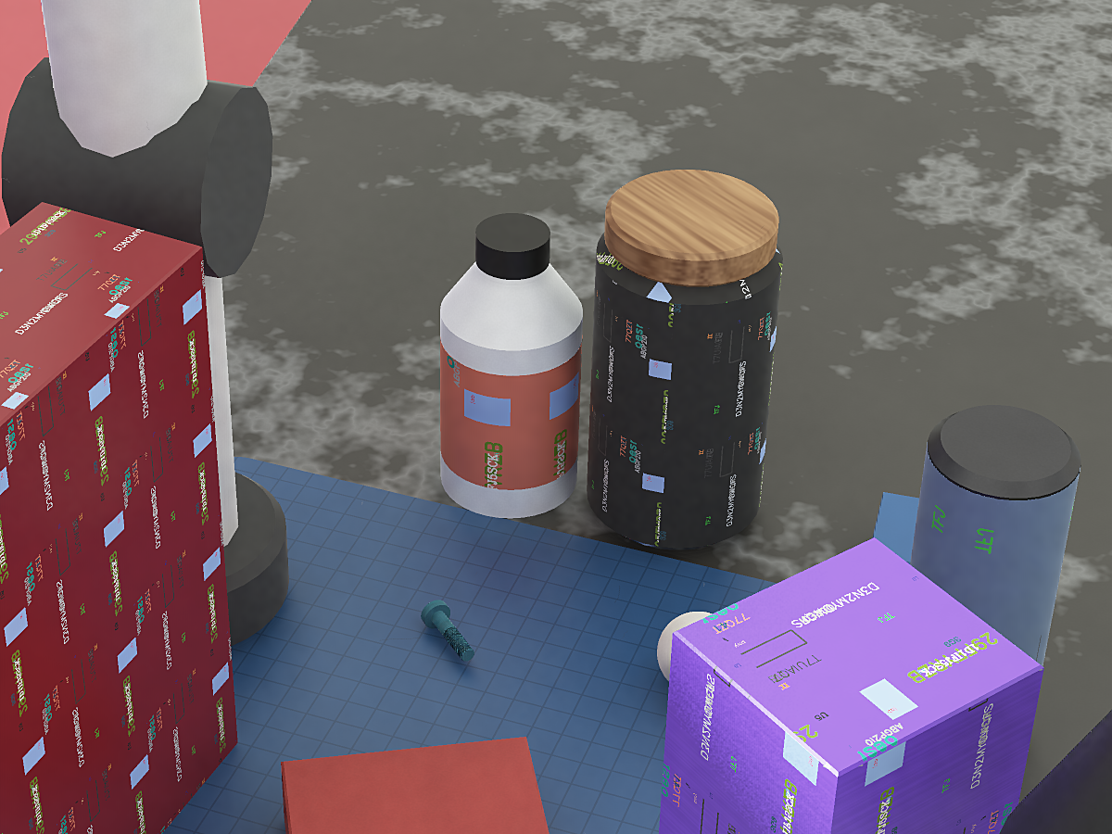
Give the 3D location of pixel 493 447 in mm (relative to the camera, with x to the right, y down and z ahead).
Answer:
(-26, 12, 991)

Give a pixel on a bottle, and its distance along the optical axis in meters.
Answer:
(510, 375), 0.969 meters

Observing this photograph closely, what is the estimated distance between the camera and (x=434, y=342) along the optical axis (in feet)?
3.668

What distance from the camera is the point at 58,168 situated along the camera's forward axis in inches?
32.43

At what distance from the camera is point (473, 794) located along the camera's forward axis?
2.751 feet

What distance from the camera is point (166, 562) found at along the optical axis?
0.806 metres

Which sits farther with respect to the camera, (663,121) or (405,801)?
(663,121)

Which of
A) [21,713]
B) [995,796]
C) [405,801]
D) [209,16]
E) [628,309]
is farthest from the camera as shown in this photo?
[209,16]

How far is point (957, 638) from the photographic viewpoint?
2.119ft

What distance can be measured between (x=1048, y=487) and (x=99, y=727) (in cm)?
32.8

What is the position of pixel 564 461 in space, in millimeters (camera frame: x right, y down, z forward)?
(4, 18, 1008)

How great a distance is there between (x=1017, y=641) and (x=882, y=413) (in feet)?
0.782

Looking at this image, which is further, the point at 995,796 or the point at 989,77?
the point at 989,77

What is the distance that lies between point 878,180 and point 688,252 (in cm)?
36.3

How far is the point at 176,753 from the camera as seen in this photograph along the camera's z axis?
85.2 centimetres

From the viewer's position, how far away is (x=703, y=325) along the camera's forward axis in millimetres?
925

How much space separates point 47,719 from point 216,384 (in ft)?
0.572

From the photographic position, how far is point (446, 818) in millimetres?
829
